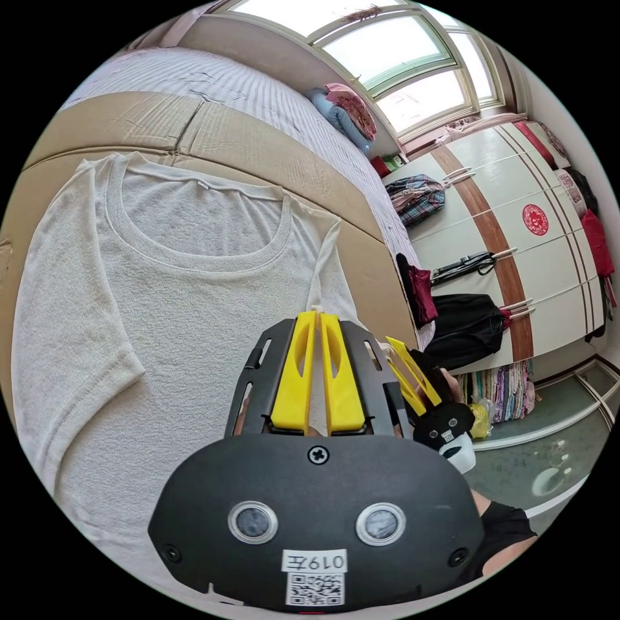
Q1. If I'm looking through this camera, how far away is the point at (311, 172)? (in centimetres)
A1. 44.1 cm

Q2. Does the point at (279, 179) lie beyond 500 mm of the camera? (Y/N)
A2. N

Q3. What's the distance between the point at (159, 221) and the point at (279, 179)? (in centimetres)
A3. 27.9 cm

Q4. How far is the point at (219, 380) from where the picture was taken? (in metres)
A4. 0.162 m

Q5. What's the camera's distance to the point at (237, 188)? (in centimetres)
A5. 23.4 cm

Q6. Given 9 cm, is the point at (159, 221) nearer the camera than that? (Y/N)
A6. N

